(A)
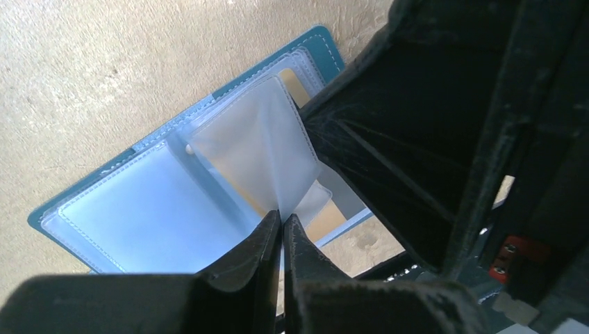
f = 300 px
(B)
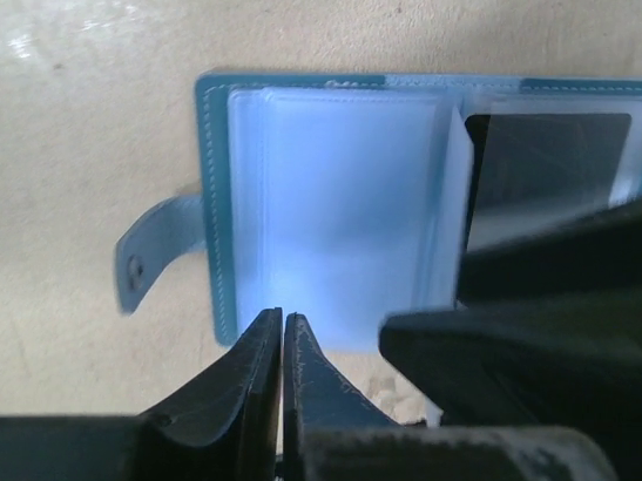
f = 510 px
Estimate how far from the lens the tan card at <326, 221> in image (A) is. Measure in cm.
about 16.4cm
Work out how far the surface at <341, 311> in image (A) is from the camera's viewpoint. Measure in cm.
about 3.1cm
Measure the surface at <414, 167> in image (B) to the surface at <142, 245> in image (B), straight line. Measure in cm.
about 8.9cm
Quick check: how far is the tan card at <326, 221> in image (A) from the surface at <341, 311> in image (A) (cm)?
about 13.5cm
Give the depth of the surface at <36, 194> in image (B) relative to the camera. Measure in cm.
about 17.0cm
